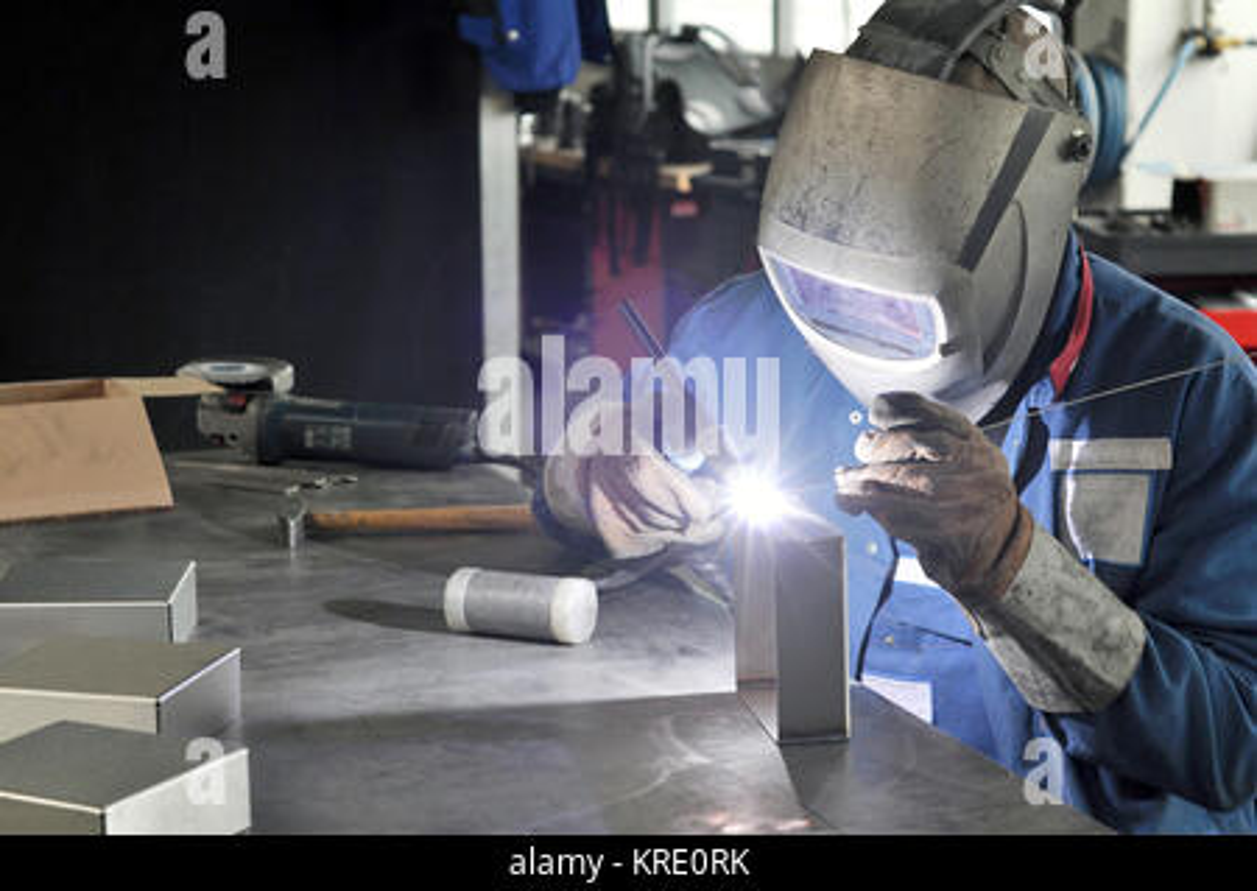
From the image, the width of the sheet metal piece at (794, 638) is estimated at 7 cm.
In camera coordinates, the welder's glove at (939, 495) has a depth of 163 cm.
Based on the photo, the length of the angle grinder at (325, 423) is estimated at 33 cm.
